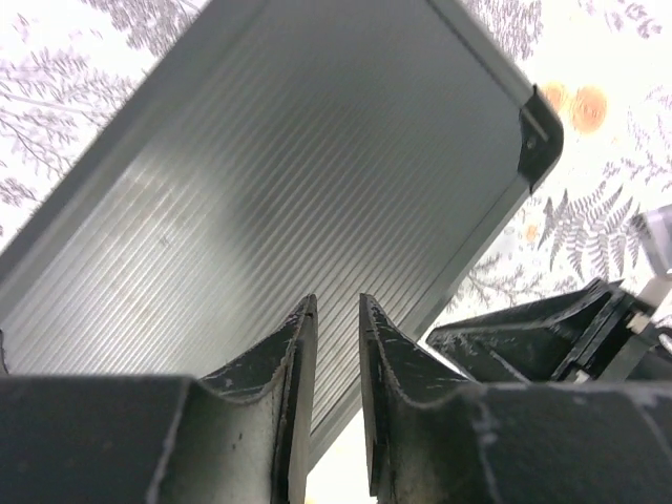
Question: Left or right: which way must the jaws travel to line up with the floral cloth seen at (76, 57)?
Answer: Confirmed: left.

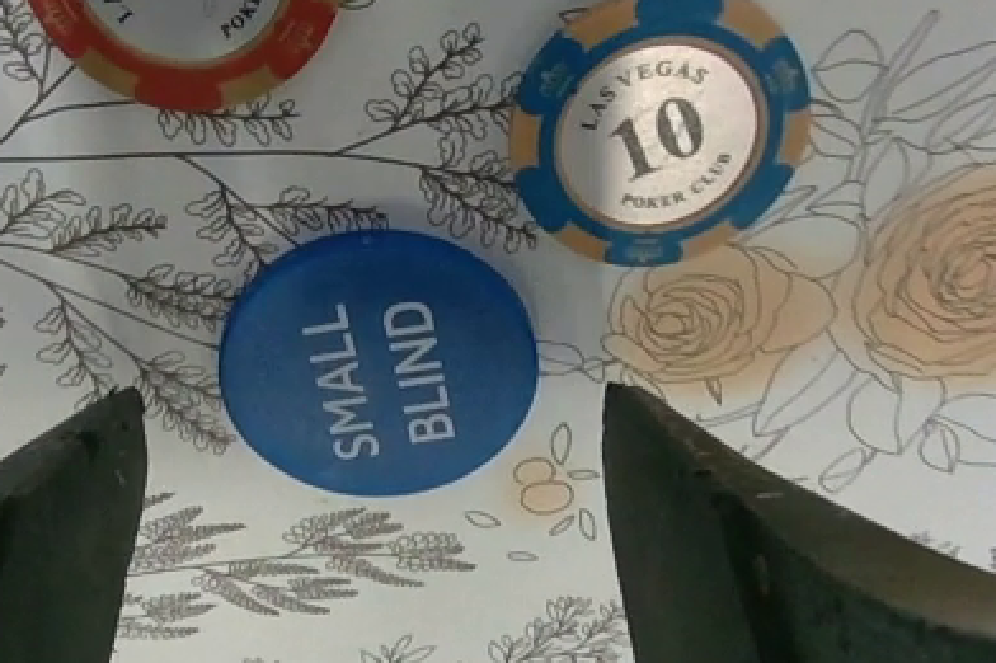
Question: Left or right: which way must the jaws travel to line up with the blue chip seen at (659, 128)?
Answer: Confirmed: right.

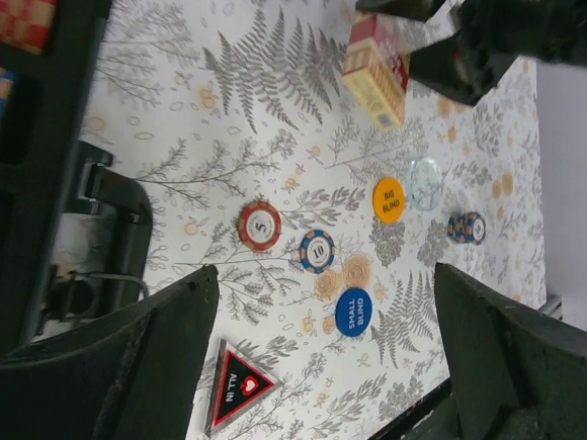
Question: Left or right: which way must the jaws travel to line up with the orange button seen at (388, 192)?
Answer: Confirmed: right.

